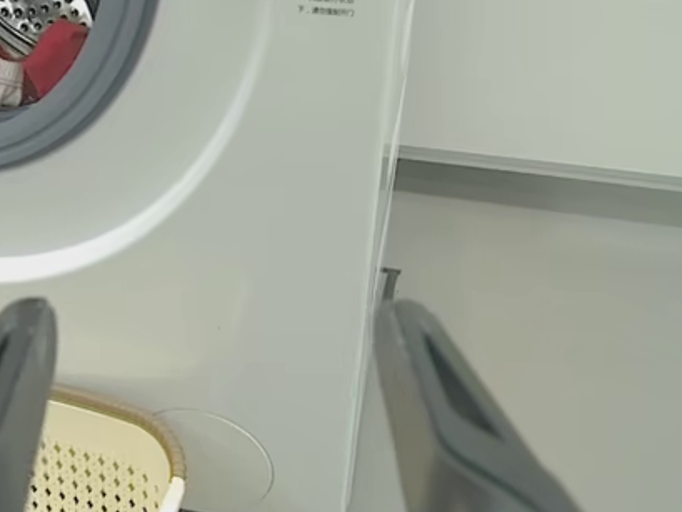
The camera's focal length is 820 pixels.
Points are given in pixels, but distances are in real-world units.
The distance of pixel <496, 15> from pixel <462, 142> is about 16.2 centimetres.
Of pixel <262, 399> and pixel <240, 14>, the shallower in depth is pixel <240, 14>.
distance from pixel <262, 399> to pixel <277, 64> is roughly 22.4 centimetres
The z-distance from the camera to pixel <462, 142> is 106.5 centimetres.
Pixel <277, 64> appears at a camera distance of 40.8 centimetres.
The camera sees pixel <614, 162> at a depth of 105.6 centimetres.
